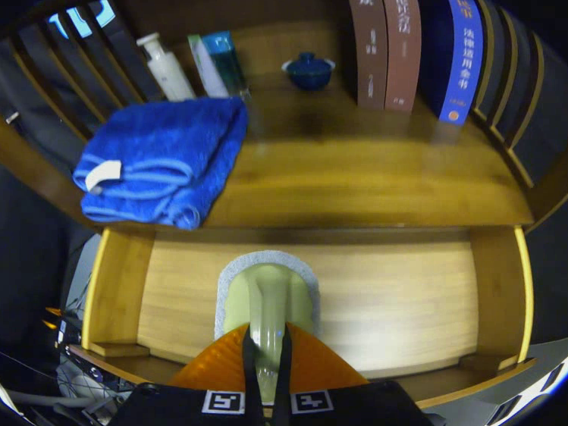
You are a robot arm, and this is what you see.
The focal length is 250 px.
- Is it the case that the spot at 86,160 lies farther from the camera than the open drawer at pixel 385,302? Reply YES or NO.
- NO
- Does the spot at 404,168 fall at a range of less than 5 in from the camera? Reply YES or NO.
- NO
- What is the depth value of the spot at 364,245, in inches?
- Maybe 12.1 in.
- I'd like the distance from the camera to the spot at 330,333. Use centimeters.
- It's 26.0 cm away.
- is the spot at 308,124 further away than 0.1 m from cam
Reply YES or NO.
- YES
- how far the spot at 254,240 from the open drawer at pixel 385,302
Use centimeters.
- 19.6 cm
